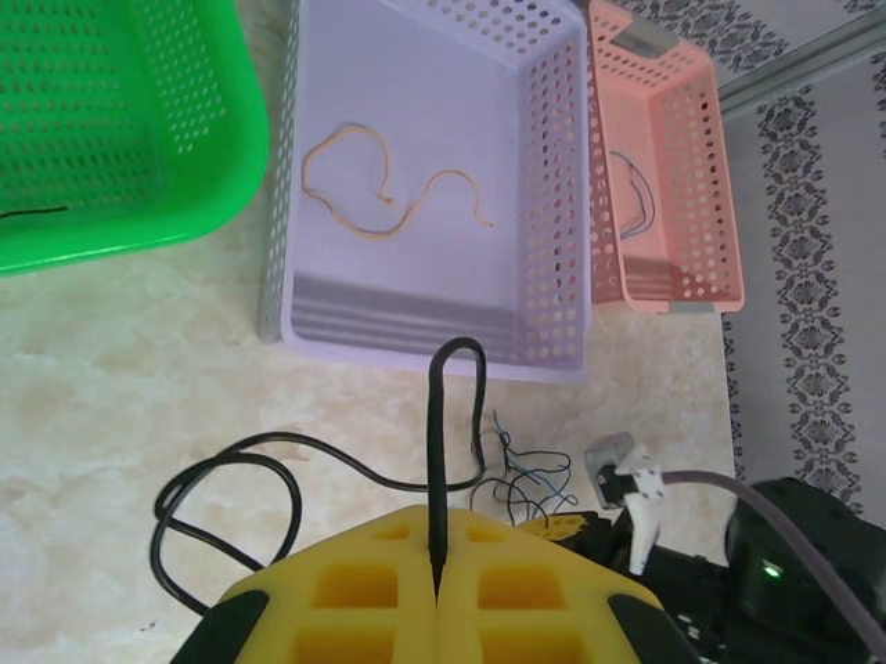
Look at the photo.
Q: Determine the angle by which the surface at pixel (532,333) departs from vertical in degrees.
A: ~3 degrees
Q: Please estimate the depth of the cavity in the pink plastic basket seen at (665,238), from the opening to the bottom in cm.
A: ~8 centimeters
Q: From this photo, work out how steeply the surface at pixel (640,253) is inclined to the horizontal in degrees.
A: ~0 degrees
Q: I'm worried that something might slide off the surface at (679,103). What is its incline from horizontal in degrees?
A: ~87 degrees
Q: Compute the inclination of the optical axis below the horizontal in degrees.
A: ~55 degrees
